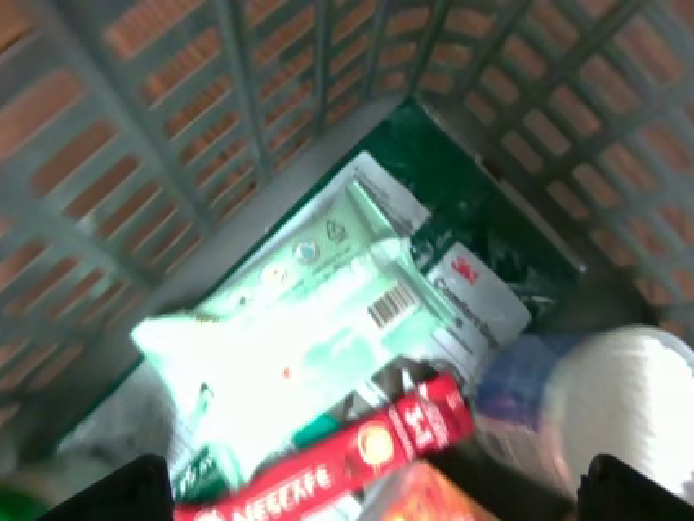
Which way across the photo must the grey basket seen at x=93, y=136 be dragged so that it reaches the barcode? Answer right or left.
=> right
Picture-wise, does getting the barcode to the grey basket seen at x=93, y=136 require moving it down or up?
=> up
Relative to the barcode, is the grey basket seen at x=93, y=136 closer to or farther from the camera?
=> closer
